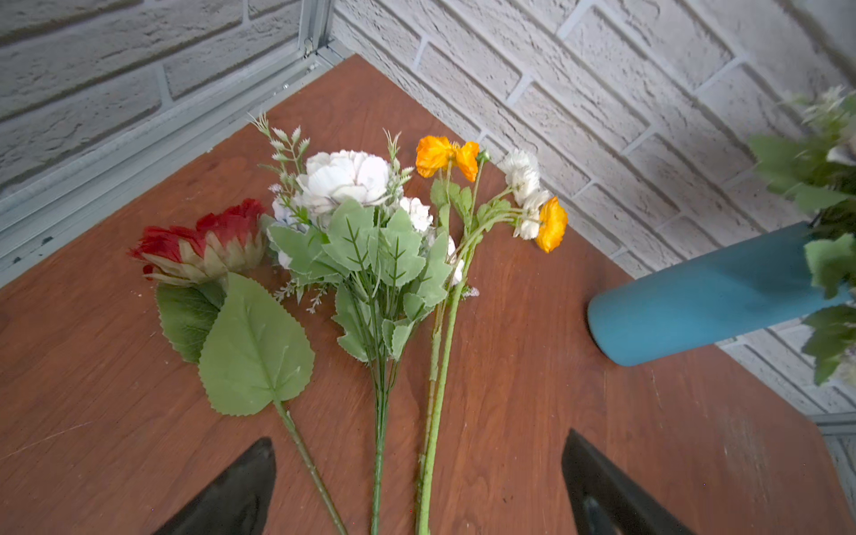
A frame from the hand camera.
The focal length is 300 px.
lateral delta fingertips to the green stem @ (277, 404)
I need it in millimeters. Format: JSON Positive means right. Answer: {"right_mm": -98}
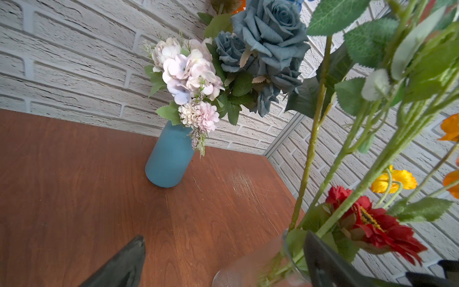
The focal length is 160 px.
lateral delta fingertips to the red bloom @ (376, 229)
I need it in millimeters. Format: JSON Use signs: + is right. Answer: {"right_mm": 159}
